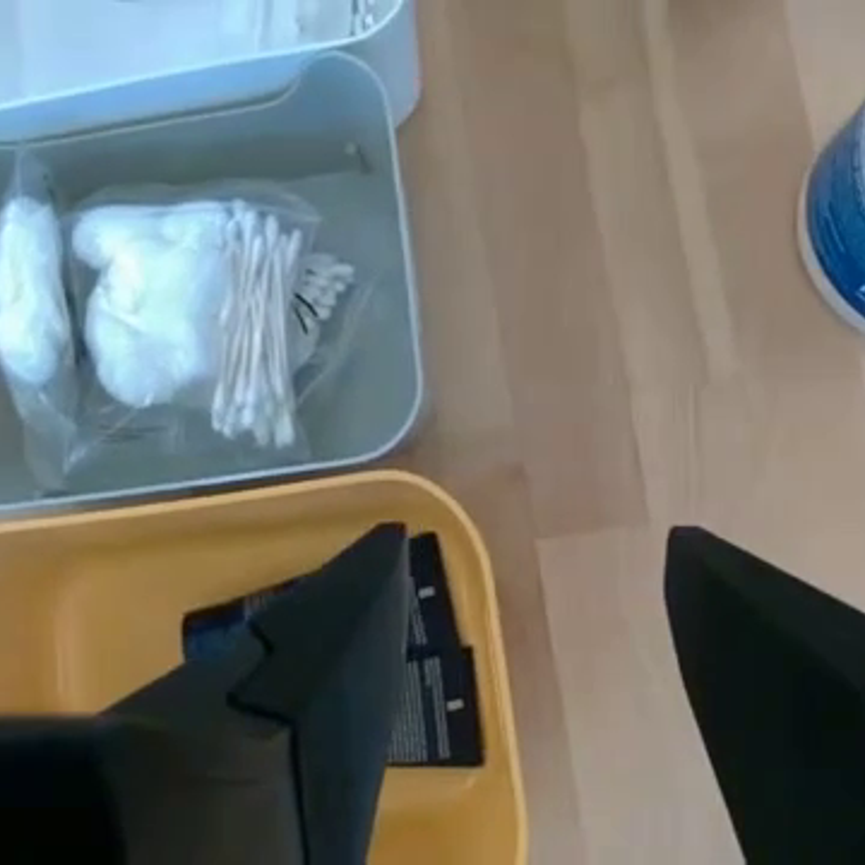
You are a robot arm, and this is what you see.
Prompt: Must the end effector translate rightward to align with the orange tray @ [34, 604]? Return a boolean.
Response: false

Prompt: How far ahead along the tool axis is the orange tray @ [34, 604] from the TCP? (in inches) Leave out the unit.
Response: 6.8

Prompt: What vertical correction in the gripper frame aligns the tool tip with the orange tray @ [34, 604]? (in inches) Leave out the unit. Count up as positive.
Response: -4.8

